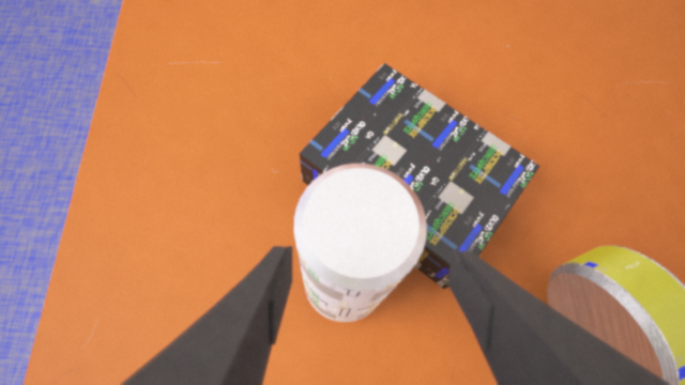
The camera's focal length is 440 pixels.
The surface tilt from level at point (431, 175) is 0 deg.
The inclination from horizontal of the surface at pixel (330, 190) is 0 deg.
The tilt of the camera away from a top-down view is 22 deg.
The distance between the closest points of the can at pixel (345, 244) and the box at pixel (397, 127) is 11 millimetres.
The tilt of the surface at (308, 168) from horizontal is 90 deg.
